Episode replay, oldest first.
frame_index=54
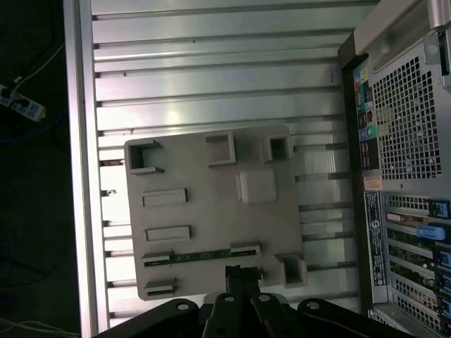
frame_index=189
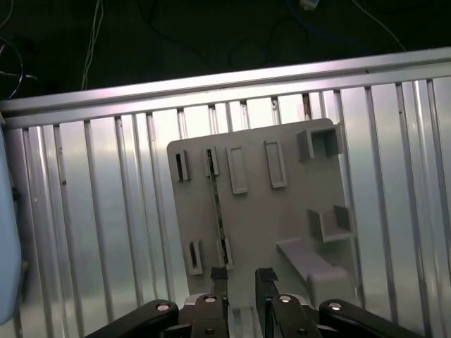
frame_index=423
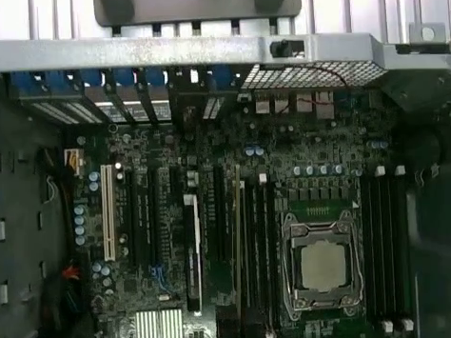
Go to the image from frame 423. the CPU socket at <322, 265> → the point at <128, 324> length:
0.191m.
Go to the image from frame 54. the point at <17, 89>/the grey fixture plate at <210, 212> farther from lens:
The point at <17, 89>.
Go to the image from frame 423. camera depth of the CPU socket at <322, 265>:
0.358m.
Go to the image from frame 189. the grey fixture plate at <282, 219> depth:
0.342m.
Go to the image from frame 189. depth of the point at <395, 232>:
0.350m.
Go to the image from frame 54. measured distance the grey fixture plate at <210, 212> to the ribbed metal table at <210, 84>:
0.171m.
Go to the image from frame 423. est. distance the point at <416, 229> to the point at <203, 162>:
0.219m.
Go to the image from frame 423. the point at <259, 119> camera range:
0.364m.
